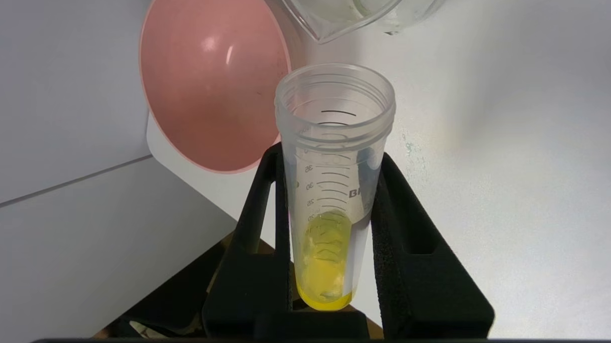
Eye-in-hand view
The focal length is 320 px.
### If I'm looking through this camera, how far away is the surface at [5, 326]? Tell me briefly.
The z-distance from the camera to the surface at [5, 326] is 15.0 in.

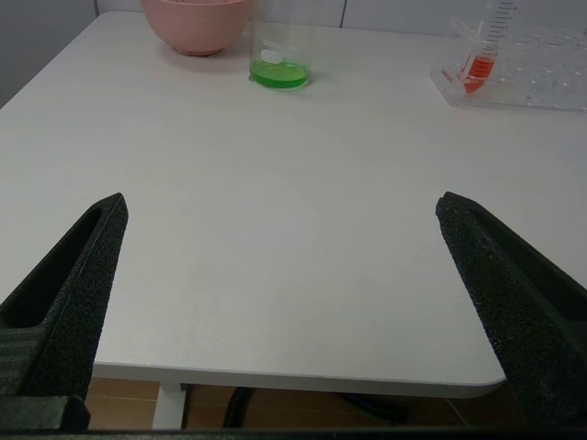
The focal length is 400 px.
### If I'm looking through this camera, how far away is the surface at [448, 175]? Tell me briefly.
The z-distance from the camera to the surface at [448, 175] is 14.9 in.

